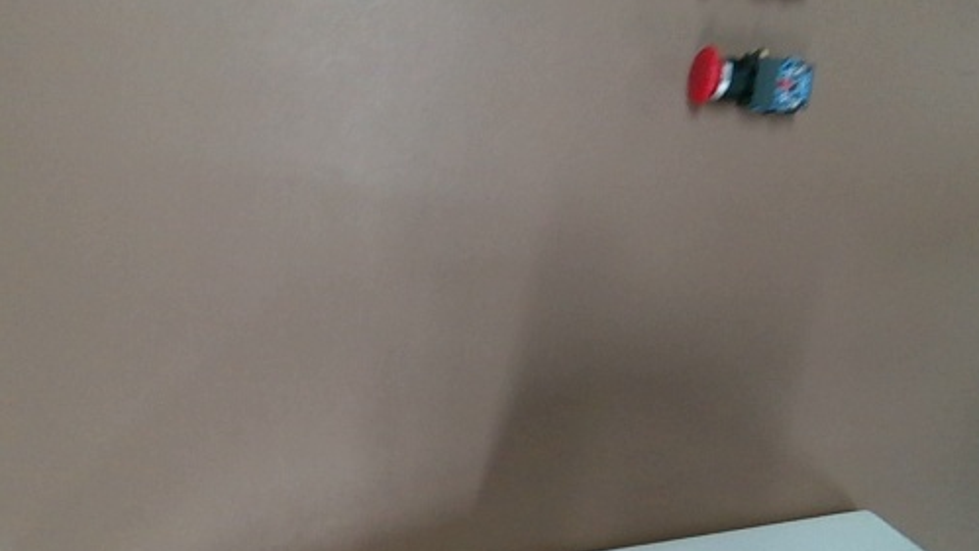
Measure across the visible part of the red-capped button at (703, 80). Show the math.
Real size ≈ 3.8 cm
Opposite edges: (698, 102), (712, 45)
Size in pixels = sqrt((712 - 698)^2 + (102 - 45)^2) = 59 px
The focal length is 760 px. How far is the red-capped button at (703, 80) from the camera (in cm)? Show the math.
Depth = focal length * real size / size in pixels = 760 * 3.8 / 59 = 48.9 cm
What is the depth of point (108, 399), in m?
0.564
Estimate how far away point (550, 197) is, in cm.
55.2
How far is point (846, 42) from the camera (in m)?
0.540
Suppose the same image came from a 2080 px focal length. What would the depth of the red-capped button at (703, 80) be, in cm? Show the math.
Depth = focal length * real size / size in pixels = 2080 * 3.8 / 59 = 134.0 cm
